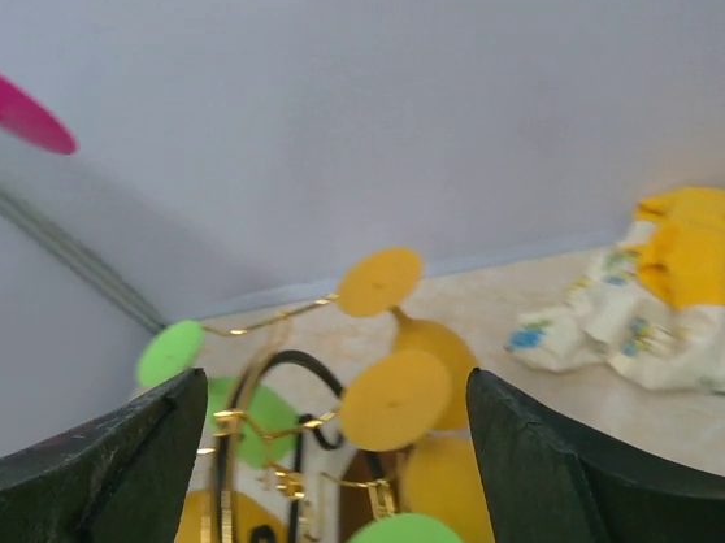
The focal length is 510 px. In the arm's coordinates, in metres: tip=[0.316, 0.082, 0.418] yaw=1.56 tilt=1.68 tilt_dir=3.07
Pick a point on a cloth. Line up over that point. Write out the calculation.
Cloth: pixel (678, 302)
Spot straight below the gripper: below the image
Gap right in the image ~ 0.178 m
Gap up in the image ~ 0.240 m
Image right, in the arm's axes = (cos(yaw), sin(yaw)) = (cos(1.56), sin(1.56)) = (0.011, 1.000)
Image up, in the arm's axes = (-sin(yaw), cos(yaw)) = (-1.000, 0.011)
Move = gap right * image right + gap up * image up = 0.178 * (0.011, 1.000) + 0.240 * (-1.000, 0.011) = (-0.238, 0.181) m
Goal = tip + move = (0.316, 0.082) + (-0.238, 0.181) = (0.078, 0.263) m
Length of the move = sqrt((-0.238)**2 + 0.181**2) = 0.299 m
Lined up before moving (within 0.02 m)? 0.299 >= 0.02, so no
